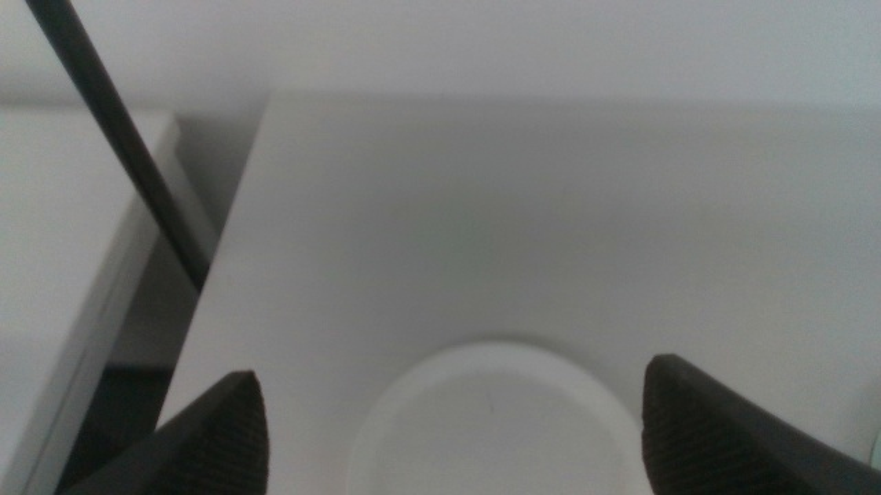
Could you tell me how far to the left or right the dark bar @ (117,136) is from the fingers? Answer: 20.1 centimeters left
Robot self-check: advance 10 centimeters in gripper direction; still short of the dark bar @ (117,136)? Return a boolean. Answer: true
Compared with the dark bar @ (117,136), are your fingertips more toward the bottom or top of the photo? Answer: bottom
